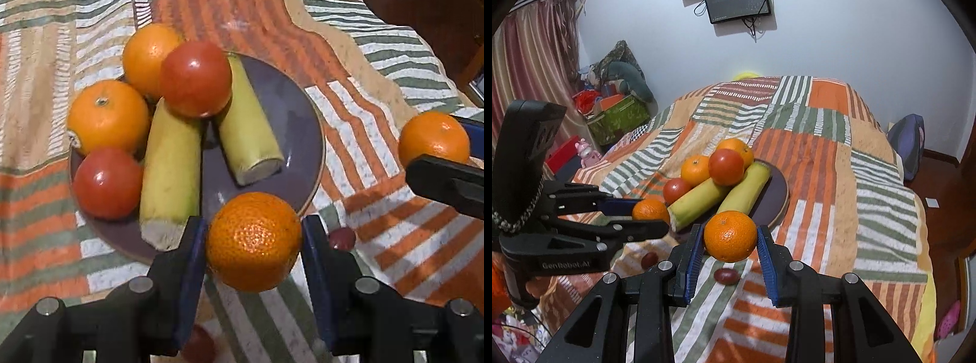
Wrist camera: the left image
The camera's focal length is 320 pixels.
Operator: Length of the straight line joining the quilt at (37, 58) and the orange at (254, 241)? Answer in m.
Robot: About 0.315 metres.
Operator: depth from camera for the orange at (254, 241)
Answer in m.
Robot: About 0.102 metres.
Operator: the orange at (254, 241) broader than 0.061 metres
True or false?
Robot: False.
